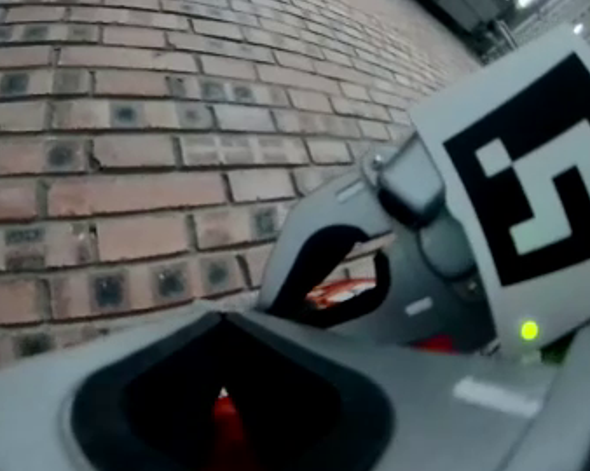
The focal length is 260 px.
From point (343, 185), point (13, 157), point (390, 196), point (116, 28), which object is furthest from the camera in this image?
point (116, 28)

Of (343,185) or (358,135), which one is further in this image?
(358,135)

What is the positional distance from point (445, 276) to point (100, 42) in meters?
0.51

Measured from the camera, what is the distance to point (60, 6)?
0.23 m

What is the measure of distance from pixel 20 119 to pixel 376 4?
1.63 metres

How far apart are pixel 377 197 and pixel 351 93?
619 mm

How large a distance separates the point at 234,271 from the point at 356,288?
15.3 centimetres

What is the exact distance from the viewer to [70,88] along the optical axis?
23.8 centimetres

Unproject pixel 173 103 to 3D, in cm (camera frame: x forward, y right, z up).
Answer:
(33.3, -17.6, 19.9)

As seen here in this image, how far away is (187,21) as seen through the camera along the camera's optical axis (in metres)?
0.38

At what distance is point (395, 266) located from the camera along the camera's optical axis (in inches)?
5.10

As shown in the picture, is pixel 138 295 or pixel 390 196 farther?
pixel 138 295

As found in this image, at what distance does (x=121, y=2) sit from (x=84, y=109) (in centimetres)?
28.2

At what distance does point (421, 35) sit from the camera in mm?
1397

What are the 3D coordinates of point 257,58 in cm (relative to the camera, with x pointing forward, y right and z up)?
(46.4, -5.9, 36.2)

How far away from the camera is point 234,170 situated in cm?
37.6

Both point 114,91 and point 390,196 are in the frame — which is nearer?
point 390,196

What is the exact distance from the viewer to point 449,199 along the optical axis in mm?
88

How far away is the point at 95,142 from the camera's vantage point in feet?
0.84

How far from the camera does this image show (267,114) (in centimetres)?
44.2

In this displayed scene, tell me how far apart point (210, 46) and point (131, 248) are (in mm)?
407

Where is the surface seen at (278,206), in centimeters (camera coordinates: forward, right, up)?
(40.9, -2.4, 4.4)

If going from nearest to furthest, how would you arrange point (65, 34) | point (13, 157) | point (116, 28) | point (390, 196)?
point (390, 196) < point (13, 157) < point (65, 34) < point (116, 28)
